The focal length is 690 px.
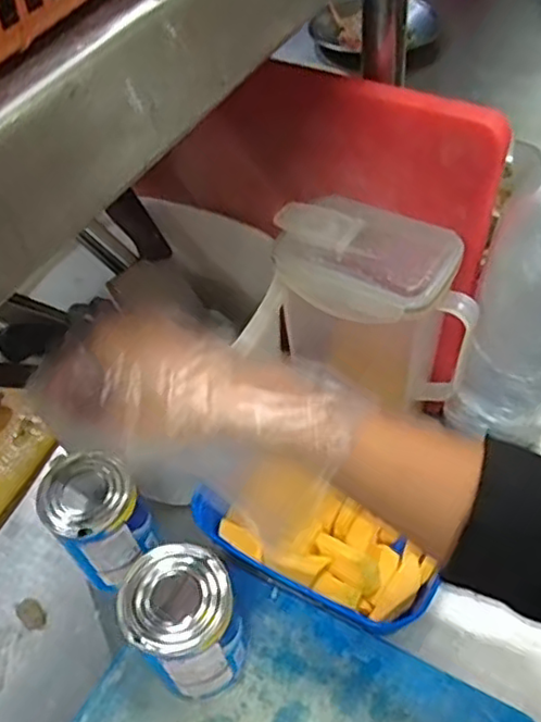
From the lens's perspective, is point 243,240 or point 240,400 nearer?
point 240,400

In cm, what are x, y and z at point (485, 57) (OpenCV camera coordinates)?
(32.4, -45.8, 106.2)

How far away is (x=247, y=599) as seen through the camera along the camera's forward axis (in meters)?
0.543

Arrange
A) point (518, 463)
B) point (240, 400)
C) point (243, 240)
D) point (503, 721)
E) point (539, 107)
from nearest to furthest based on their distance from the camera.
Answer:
point (240, 400), point (518, 463), point (503, 721), point (243, 240), point (539, 107)

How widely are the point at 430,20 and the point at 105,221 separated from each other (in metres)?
0.743

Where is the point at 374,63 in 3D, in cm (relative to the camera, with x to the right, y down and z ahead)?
(7.5, -21.5, 50.8)

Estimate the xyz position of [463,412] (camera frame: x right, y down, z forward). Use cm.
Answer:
(16.5, 4.4, 58.8)

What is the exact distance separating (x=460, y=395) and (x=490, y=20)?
0.766 m

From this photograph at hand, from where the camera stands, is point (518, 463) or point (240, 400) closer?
point (240, 400)

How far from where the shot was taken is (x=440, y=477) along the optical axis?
34.1 centimetres

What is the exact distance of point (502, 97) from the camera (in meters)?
1.043

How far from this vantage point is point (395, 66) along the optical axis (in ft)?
1.652

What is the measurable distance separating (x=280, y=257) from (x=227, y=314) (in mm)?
183

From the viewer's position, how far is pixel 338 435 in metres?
0.303

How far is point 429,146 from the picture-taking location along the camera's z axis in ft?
1.580

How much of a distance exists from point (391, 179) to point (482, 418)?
21.3cm

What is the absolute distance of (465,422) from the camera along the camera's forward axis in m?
0.594

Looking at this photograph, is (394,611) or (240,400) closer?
(240,400)

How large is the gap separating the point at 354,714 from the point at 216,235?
0.403 meters

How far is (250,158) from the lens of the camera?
573mm

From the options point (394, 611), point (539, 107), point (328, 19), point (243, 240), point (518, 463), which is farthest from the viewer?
point (328, 19)

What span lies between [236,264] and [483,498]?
0.351 m

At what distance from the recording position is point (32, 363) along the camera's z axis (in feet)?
1.550
